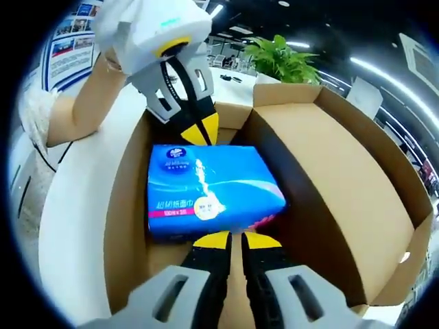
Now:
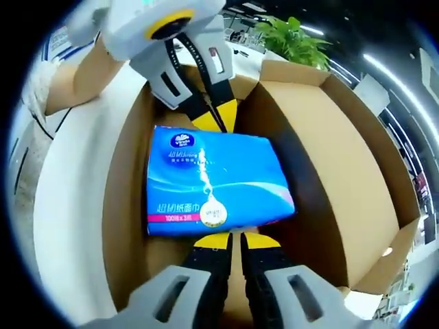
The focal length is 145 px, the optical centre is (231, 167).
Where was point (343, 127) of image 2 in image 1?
[343, 140]
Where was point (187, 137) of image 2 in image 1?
moved
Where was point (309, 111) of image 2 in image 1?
[306, 131]
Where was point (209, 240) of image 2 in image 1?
on the gripper
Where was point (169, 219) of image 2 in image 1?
moved
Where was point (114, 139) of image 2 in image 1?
[113, 175]
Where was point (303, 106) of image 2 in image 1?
[300, 127]
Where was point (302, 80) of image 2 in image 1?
[295, 99]
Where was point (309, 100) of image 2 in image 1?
[305, 119]
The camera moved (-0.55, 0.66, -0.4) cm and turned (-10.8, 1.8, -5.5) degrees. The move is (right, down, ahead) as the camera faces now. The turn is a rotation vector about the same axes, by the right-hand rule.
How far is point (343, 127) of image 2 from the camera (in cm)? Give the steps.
Same point in image 1: (343, 140)
Lens distortion: too large to triangulate
Depth: about 15.4 cm
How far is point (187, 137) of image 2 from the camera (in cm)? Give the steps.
Same point in image 1: it moved, so can't triangulate
Depth: about 11.3 cm
